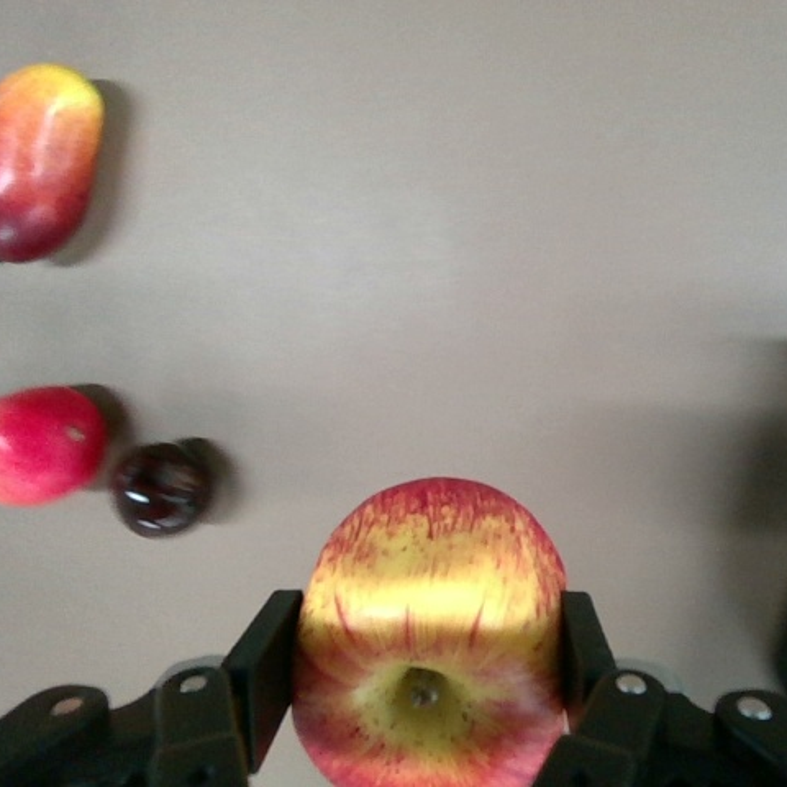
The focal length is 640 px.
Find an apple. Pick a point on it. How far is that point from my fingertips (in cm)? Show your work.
Where the fingertips would meet: pixel (429, 640), depth ≈ 16.4 cm
Apple: pixel (425, 663), depth ≈ 14.2 cm
Ahead = object depth - fingertip depth = 14.2 - 16.4 = -2.2 cm
Right of the fingertips ≈ 0.1 cm
Down from the fingertips ≈ -0.4 cm
Distance = sqrt(ahead^2 + right^2 + down^2) = sqrt((-2.2)^2 + 0.1^2 + (-0.4)^2) = 2.2 cm
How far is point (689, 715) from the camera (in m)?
0.112
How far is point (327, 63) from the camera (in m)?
0.373
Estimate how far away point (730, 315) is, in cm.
37.4
